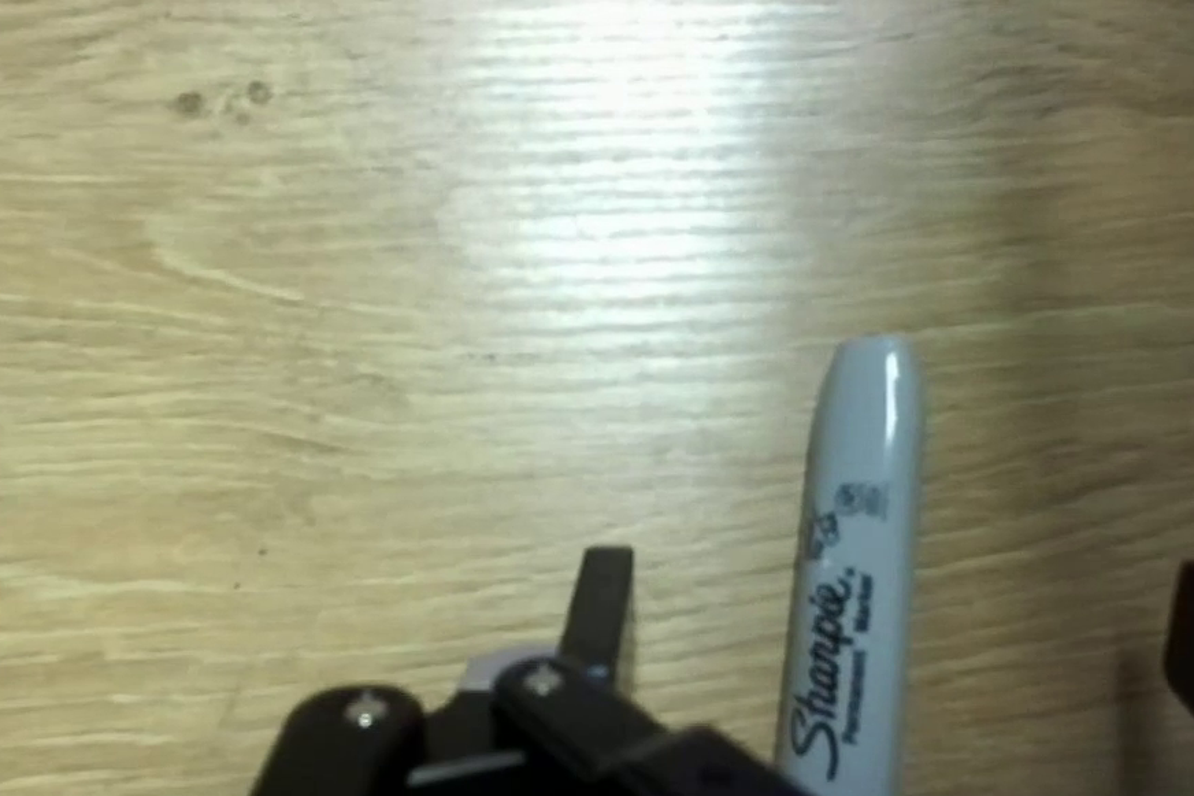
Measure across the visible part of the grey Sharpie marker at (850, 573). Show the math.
True span ≈ 1.9 cm
Edges: (796, 570), (911, 578)
Apparent span = √((911 − 796)² + (578 − 570)²) = 115 px
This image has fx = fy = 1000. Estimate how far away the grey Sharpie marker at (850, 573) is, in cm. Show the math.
Depth = focal length × true span / apparent span = 1000 × 1.9 / 115 = 16.5 cm
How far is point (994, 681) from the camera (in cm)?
17.6
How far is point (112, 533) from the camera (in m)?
0.167
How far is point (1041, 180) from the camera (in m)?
0.183
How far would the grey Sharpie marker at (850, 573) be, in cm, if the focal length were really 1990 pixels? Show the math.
Depth = focal length × true span / apparent span = 1990 × 1.9 / 115 = 32.9 cm
